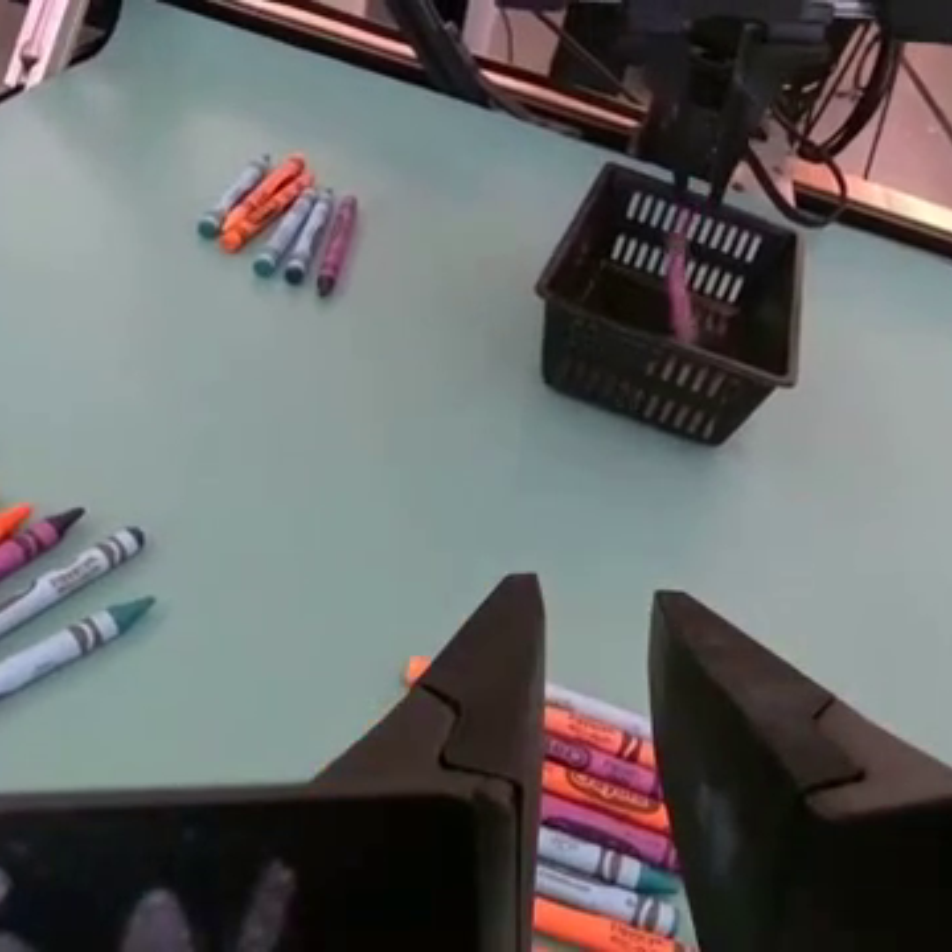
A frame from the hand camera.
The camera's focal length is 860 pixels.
To aim the TCP right at the thin teal wax crayon at (300, 210), is that up or down in the image? Tell me briefly. Answer: Up, toward the thin teal wax crayon at (300, 210).
How far is the black basket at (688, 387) from where the fingertips are (centimeters)? Tell me briefly. Answer: Approximately 26.7 centimetres.
Approach-axis distance from fingertips to the thin teal wax crayon at (300, 210), please. [centimeters] Tell me briefly. Answer: 36.0 centimetres along the approach axis.
Does the thin teal wax crayon at (300, 210) sit on the left-hand side of the gripper in this picture? Write 1 for yes and 0 for no. Answer: 1
